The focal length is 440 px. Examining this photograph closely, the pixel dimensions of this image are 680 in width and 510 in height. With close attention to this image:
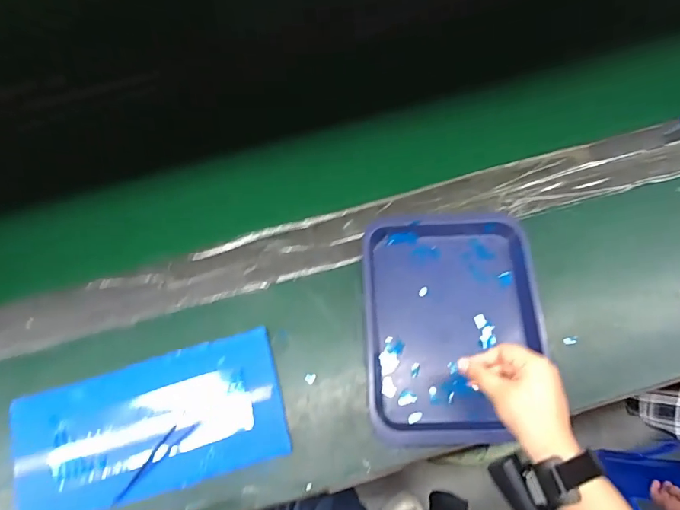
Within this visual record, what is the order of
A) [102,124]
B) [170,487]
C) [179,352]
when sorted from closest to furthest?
[170,487] → [179,352] → [102,124]

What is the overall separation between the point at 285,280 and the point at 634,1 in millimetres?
1061

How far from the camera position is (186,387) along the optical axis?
1.844ft

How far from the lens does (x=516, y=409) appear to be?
1.319 feet

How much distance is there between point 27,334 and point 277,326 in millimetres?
351

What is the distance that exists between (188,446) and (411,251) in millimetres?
378

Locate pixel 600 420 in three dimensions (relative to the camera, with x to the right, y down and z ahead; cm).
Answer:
(68.5, 43.6, 116.4)

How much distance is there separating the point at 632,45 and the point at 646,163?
1.962 ft

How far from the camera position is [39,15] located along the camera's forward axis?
0.885 m

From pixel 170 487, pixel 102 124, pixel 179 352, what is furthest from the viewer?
pixel 102 124

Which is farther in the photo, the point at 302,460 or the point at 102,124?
the point at 102,124

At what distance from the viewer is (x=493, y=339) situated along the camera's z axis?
0.569 m

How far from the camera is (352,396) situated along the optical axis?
0.558 meters

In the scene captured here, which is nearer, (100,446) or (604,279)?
(100,446)

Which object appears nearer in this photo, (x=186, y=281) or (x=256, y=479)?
(x=256, y=479)

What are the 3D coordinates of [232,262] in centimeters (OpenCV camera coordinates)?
(-15.4, 1.1, 63.3)

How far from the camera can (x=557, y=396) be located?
1.330ft

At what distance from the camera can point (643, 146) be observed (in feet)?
2.174

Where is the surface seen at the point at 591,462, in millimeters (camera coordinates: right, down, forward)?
(205, 169, 361)

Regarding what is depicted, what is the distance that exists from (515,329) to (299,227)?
0.324 m

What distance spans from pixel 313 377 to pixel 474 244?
0.929 feet

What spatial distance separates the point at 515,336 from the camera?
569 mm

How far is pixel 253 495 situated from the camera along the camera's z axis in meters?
0.520
